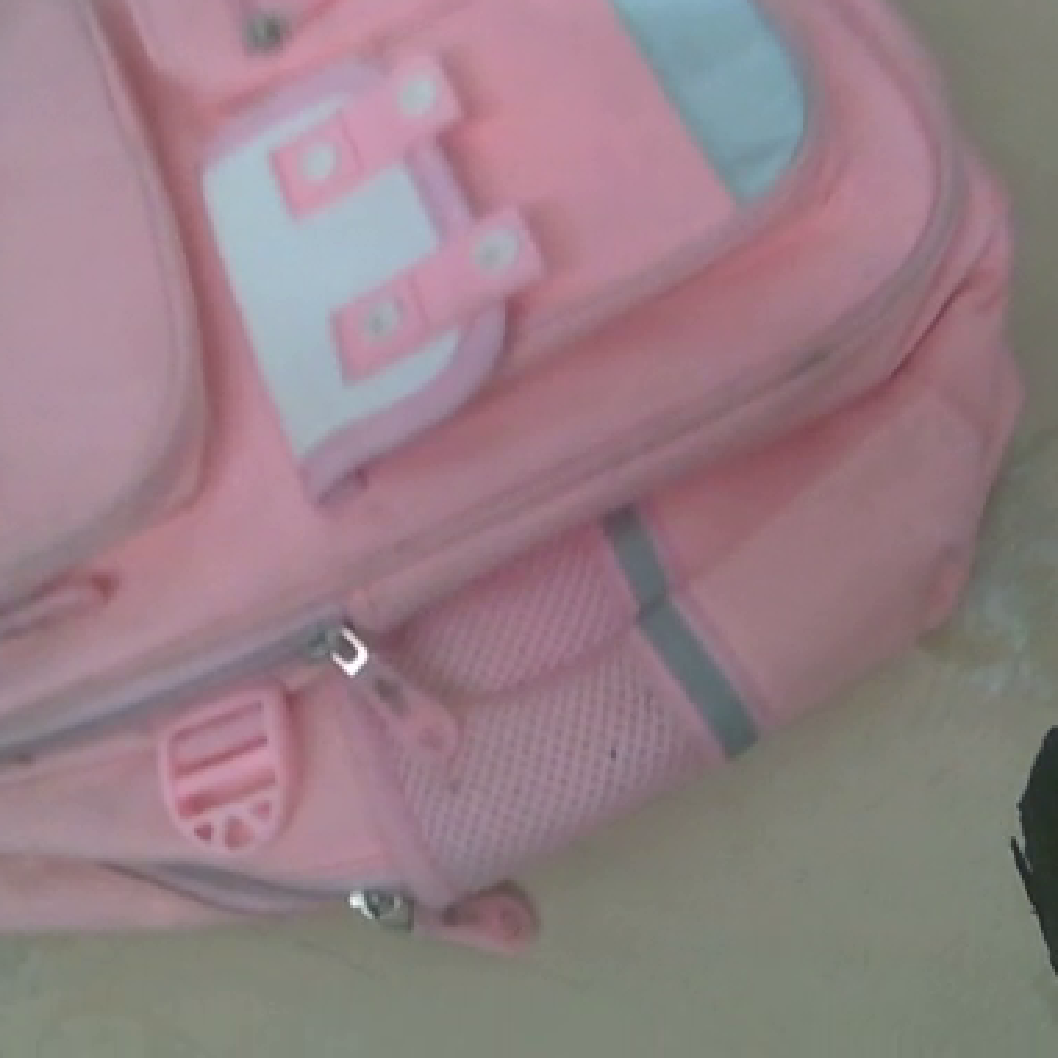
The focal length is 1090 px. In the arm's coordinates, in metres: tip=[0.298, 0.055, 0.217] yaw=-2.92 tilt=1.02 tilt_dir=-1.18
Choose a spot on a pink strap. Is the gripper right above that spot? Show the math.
Pink strap: at (484, 265)
Going straight down, the gripper lands at: (720, 953)
Gap right in the image ≈ -0.031 m
Gap up in the image ≈ 0.141 m
Image right, in the arm's axes = (cos(yaw), sin(yaw)) = (cos(-2.92), sin(-2.92)) = (-0.976, -0.220)
Image up, in the arm's axes = (-sin(yaw), cos(yaw)) = (0.220, -0.976)
Move = gap right * image right + gap up * image up = -0.031 * (-0.976, -0.220) + 0.141 * (0.220, -0.976) = (0.061, -0.131) m
Target = tip + move = (0.298, 0.055) + (0.061, -0.131) = (0.359, -0.076) m
Distance to move = sqrt(0.061^2 + (-0.131)^2) = 0.145 m
Lined up (within 0.02 m)? 0.145 >= 0.02, so no
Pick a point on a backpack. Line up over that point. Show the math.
Backpack: at (365, 365)
Going straight down, the gripper lands at: (720, 953)
Gap right in the image ≈ -0.061 m
Gap up in the image ≈ 0.121 m
Image right, in the arm's axes = (cos(yaw), sin(yaw)) = (cos(-2.92), sin(-2.92)) = (-0.976, -0.220)
Image up, in the arm's axes = (-sin(yaw), cos(yaw)) = (0.220, -0.976)
Move = gap right * image right + gap up * image up = -0.061 * (-0.976, -0.220) + 0.121 * (0.220, -0.976) = (0.086, -0.105) m
Target = tip + move = (0.298, 0.055) + (0.086, -0.105) = (0.384, -0.050) m
Distance to move = sqrt(0.086^2 + (-0.105)^2) = 0.136 m
Lined up before moving (within 0.02 m)? 0.136 >= 0.02, so no
